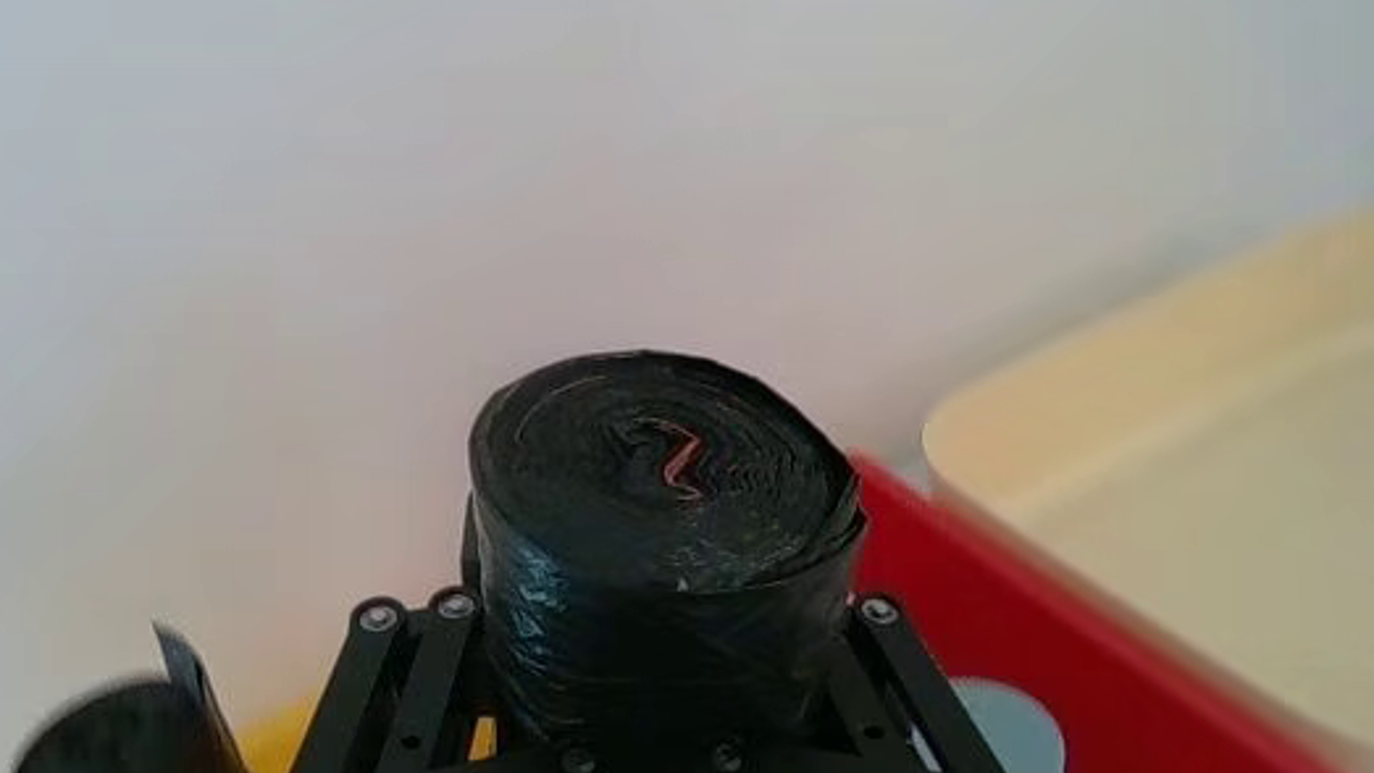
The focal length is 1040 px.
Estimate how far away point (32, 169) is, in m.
0.309
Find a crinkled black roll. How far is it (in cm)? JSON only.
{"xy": [668, 516], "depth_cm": 12.5}
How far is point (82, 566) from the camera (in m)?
0.358
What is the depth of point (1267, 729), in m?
0.281
